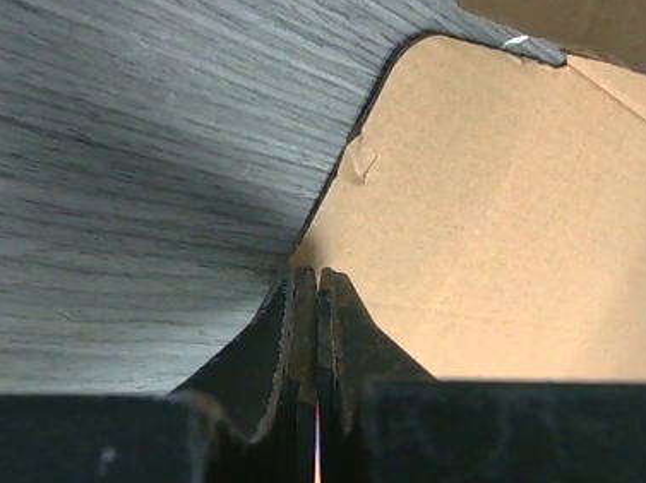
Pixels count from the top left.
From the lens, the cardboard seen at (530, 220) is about 0.202 meters away.
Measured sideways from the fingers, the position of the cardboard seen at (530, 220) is 0.064 meters right.
